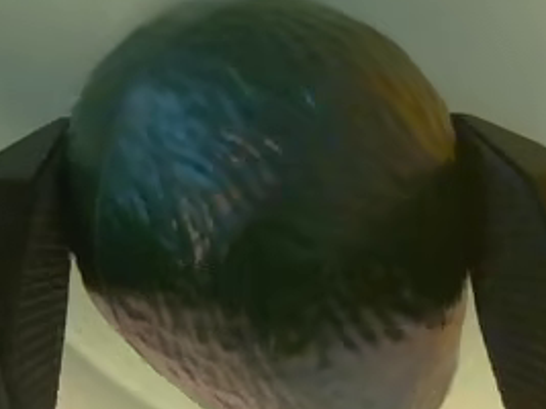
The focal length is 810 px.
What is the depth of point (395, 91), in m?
0.107
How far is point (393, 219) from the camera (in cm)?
10.1
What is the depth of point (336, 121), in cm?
10.0
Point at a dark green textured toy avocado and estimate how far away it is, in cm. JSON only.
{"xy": [264, 178], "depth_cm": 9.7}
